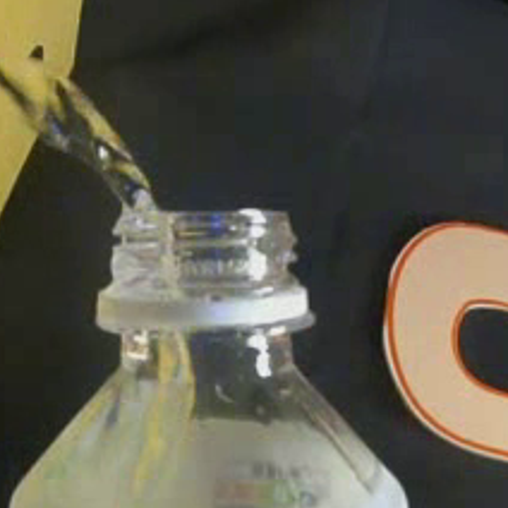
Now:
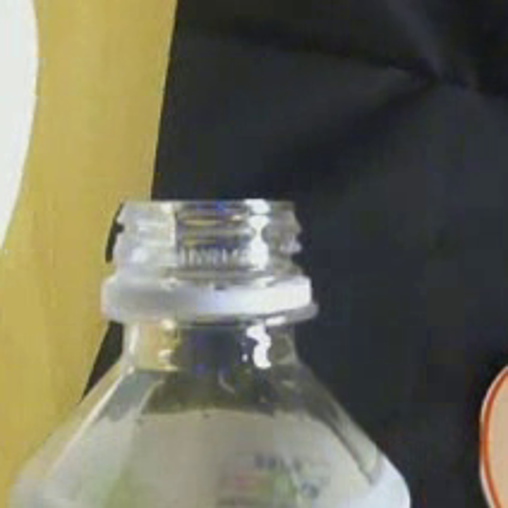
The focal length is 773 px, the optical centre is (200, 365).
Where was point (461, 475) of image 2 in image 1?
[364, 336]
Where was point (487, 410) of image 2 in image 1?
[396, 273]
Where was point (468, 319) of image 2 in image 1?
[385, 186]
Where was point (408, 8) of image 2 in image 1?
out of view
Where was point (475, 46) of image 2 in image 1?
out of view
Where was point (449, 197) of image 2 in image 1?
[374, 66]
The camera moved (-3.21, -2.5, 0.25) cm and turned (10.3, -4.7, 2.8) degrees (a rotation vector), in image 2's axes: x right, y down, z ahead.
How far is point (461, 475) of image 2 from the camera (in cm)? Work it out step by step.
Match in image 1: (364, 336)
Lens distortion: too large to triangulate
Depth ≈ 60.7 cm
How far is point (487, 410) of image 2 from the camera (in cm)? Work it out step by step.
Match in image 1: (396, 273)
Lens distortion: too large to triangulate
Depth ≈ 63.9 cm
